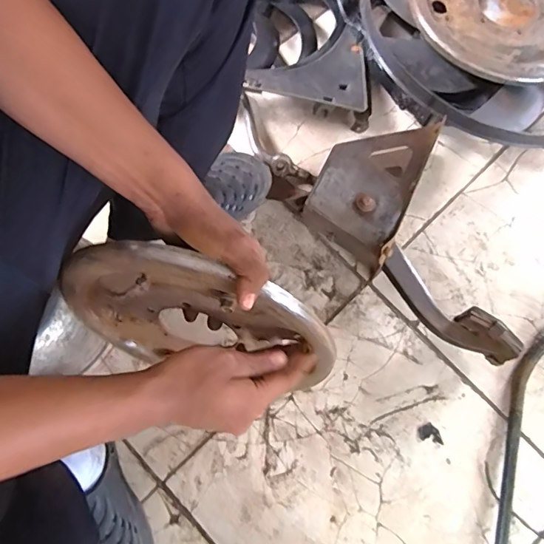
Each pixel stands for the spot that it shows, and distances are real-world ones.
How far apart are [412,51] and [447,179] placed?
0.204m

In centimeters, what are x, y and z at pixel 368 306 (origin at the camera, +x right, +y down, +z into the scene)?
(14.5, 5.2, 69.4)

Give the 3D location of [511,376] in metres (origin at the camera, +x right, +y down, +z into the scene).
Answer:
(0.344, 0.151, 0.666)

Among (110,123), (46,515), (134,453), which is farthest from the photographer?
(134,453)

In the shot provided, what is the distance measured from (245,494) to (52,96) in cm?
51.9

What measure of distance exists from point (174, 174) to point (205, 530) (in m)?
0.469

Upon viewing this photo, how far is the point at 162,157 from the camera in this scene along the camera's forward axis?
38.0 centimetres

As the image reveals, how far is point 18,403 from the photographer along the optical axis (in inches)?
12.95

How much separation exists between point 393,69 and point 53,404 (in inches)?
25.21

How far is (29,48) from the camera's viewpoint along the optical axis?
0.339 meters

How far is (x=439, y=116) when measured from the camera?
69.2cm

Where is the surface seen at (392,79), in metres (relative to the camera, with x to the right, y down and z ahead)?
(0.186, -0.296, 0.712)

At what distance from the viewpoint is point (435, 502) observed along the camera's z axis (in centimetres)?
61.8

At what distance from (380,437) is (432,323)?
0.568ft

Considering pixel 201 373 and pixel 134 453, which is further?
pixel 134 453

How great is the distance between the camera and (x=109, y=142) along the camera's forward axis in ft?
1.218

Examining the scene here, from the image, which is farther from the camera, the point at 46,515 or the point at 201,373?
the point at 46,515

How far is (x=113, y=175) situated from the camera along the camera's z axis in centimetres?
38.6

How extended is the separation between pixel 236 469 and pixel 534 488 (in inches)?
15.76

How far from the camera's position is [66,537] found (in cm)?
45.1

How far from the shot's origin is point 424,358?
67.3 centimetres

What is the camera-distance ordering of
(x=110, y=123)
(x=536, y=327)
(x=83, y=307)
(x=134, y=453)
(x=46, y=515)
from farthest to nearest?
(x=536, y=327) → (x=134, y=453) → (x=83, y=307) → (x=46, y=515) → (x=110, y=123)

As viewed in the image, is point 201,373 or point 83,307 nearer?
point 201,373
